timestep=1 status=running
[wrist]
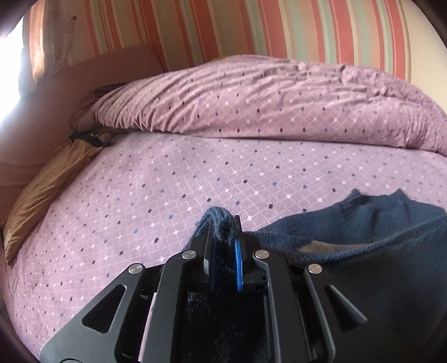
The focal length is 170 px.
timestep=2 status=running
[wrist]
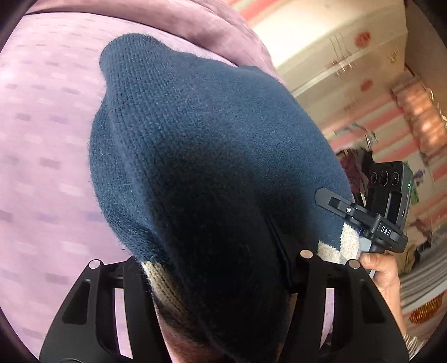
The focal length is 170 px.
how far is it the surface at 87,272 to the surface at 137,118 Best guess: 79 millimeters.
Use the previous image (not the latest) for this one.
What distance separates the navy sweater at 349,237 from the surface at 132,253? Around 319 millimeters.
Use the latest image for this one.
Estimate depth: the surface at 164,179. That's 72 millimeters.
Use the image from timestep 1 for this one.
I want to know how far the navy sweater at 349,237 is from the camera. The depth is 170 millimeters.
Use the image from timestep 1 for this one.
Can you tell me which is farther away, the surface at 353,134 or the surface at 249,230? My answer is the surface at 353,134.
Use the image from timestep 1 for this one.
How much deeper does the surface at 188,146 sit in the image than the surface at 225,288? Estimated 339 millimeters.
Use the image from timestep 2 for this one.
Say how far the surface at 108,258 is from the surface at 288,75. I get 1356 millimeters.
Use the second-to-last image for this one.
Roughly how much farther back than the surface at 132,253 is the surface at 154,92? That's about 256 millimeters.
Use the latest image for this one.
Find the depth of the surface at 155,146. 75 millimeters.
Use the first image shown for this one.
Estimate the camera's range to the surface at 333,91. I'd say 338 millimeters.
